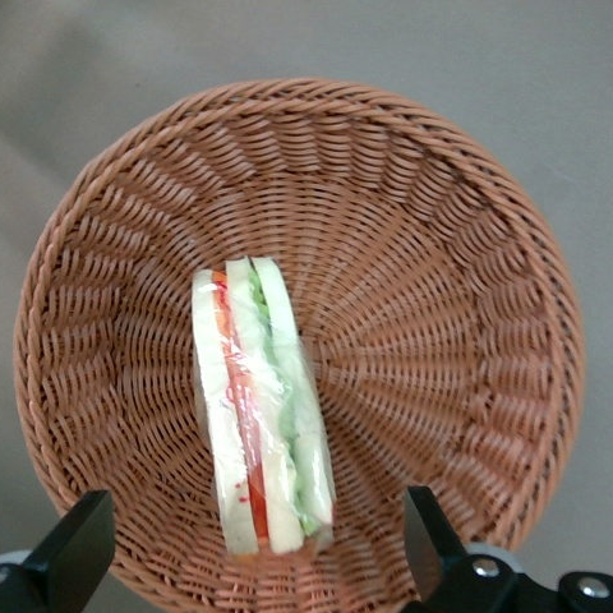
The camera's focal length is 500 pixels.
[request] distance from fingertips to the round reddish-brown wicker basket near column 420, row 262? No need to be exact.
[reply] Estimated at 7 inches.
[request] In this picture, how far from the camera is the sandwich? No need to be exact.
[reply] Looks like 8 inches.
